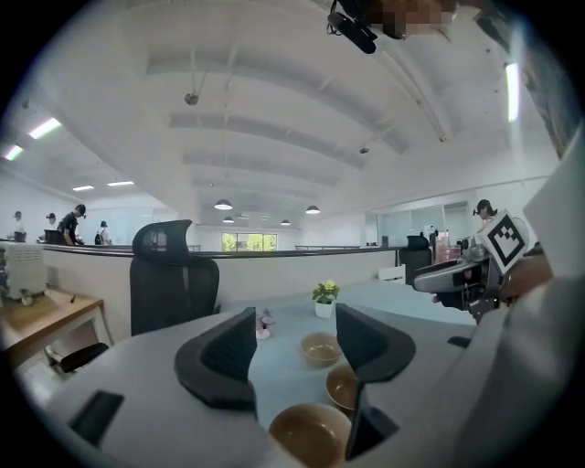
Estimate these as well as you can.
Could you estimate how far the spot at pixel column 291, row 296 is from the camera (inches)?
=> roughly 29.8 in
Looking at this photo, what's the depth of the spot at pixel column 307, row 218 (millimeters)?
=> roughly 5620 mm
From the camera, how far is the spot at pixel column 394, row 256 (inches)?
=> roughly 50.7 in
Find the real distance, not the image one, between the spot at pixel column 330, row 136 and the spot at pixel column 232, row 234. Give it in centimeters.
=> roughly 461.3 cm
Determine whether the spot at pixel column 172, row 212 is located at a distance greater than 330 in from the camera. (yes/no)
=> no
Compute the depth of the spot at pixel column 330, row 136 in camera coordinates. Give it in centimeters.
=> roughly 293.3 cm
